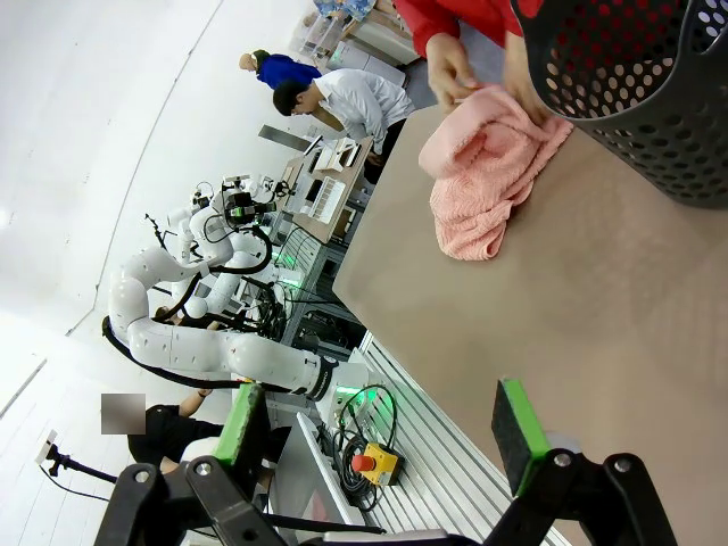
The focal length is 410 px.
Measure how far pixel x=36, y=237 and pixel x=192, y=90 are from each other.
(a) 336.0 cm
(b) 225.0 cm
b
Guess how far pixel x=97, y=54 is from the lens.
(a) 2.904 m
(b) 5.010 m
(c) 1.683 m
a
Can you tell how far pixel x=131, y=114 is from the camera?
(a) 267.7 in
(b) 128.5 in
b
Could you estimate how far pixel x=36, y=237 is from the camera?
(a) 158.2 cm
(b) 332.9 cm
b
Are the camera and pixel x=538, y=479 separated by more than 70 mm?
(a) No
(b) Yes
b
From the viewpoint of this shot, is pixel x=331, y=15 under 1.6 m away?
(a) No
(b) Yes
a
